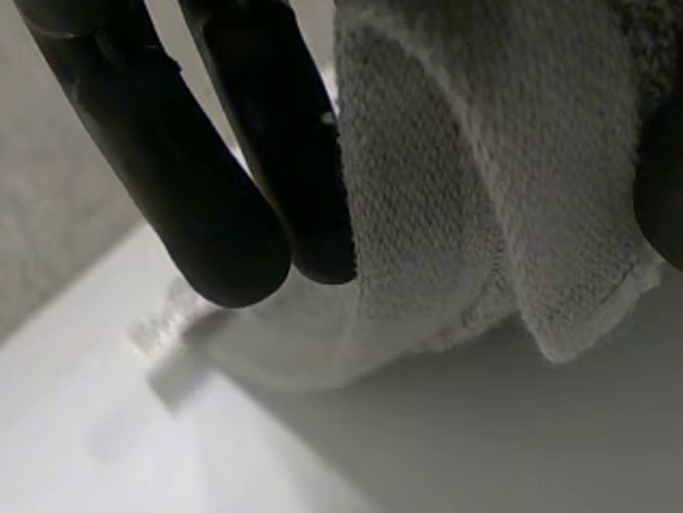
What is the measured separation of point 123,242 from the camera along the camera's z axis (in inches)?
22.94

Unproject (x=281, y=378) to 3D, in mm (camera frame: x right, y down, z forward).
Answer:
(-19, 39, 274)

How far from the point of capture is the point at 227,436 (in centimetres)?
27.7

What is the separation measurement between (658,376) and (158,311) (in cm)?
28.3

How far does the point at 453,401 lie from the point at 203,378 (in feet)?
0.447

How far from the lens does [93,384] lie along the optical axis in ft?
1.313

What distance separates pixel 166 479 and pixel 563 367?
0.483ft

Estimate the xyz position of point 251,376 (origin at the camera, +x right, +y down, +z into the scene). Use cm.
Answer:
(-3.0, 4.1, 29.5)

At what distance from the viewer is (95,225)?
586 mm

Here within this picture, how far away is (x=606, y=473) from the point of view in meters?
0.163

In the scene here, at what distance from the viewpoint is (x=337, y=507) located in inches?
8.37

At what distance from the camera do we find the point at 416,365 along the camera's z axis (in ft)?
0.775

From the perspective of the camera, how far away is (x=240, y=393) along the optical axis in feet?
0.969

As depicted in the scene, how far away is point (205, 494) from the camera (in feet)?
0.853

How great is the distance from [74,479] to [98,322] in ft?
0.495

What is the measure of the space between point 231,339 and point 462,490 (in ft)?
0.462

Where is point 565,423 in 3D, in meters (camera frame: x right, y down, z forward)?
(0.049, 0.037, 0.181)

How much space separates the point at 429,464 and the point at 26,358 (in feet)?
1.200
